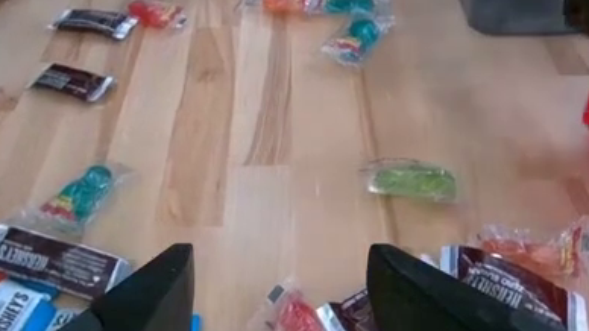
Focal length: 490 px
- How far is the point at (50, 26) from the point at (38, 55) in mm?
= 45
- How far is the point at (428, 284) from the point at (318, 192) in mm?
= 225
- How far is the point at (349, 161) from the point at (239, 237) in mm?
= 91
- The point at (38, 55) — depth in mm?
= 423
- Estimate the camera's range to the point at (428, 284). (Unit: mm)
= 87
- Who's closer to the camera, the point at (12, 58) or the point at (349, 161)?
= point at (349, 161)
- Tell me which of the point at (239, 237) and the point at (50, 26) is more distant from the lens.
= point at (50, 26)
